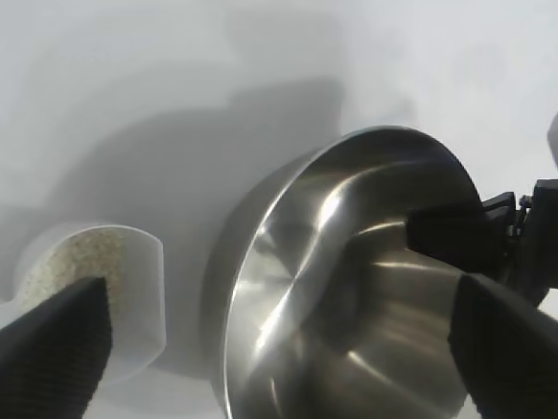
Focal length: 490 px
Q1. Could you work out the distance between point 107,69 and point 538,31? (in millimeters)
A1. 423 millimeters

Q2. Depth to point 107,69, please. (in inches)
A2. 11.7 inches

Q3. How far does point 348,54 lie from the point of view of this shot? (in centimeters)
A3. 39.2 centimeters

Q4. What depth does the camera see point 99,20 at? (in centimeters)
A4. 29.1 centimeters

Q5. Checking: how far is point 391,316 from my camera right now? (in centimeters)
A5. 35.5 centimeters

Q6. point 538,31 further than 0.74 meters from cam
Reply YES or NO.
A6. NO

